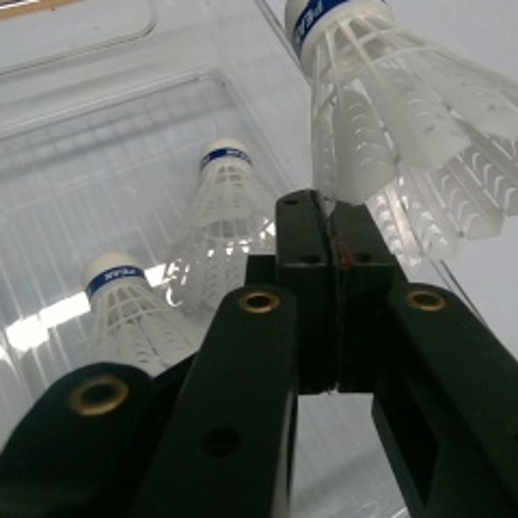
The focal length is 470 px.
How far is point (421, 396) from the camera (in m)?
0.068
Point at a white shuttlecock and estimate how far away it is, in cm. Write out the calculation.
Location: (147, 337)
Edge pixels: (91, 353), (157, 294)
Size in the image = sqrt((157 - 91)^2 + (353 - 294)^2) = 89 px
Real size: about 3.4 cm
Distance from the camera = focal length * real size / size in the image = 470 * 3.4 / 89 = 18.0 cm
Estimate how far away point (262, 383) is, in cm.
6.2
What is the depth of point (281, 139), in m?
0.263
